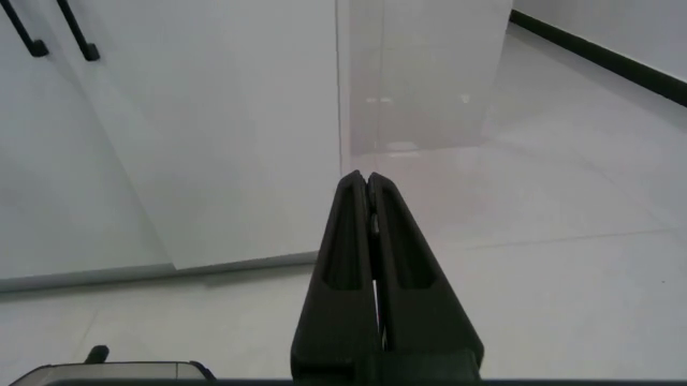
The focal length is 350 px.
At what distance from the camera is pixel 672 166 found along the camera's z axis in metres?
1.194

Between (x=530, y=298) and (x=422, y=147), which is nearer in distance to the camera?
(x=530, y=298)

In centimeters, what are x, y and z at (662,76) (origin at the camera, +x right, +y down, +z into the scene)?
(145.2, -53.6, 156.1)

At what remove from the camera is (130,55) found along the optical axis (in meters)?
0.521

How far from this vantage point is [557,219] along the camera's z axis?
1025 millimetres

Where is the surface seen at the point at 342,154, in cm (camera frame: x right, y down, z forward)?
(0.3, -7.8, 69.0)

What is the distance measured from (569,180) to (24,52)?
138.8cm

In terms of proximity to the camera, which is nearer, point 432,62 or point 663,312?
point 663,312

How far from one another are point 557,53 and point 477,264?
1.626m

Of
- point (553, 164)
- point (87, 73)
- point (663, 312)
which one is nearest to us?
point (87, 73)

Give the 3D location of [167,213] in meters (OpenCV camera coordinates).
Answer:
(-0.359, 0.040, 0.723)

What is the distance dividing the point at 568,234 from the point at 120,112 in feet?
3.654

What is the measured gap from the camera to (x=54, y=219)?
2.336 ft

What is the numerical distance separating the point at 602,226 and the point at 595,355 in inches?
16.63

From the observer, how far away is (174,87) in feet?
1.829

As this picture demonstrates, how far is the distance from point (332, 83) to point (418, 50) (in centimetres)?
72.3

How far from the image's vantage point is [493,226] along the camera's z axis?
1003 mm

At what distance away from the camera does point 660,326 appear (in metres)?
0.780

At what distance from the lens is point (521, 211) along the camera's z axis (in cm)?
104.8

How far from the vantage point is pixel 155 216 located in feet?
2.383

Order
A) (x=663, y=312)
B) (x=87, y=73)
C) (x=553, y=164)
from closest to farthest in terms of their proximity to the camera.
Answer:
(x=87, y=73) < (x=663, y=312) < (x=553, y=164)

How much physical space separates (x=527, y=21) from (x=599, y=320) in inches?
83.38

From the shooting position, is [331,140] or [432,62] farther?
[432,62]
